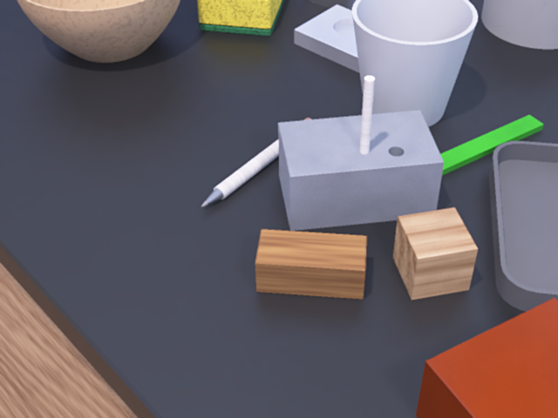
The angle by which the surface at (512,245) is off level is 0 deg.
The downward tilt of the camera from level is 42 deg.
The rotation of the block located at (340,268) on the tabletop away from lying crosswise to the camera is 6 deg.
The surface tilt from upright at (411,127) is 90 deg.
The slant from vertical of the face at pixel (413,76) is 9 deg.
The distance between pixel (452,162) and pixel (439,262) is 12 cm.
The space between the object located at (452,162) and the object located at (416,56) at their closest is 3 cm.
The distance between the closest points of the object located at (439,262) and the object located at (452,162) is 7 cm.
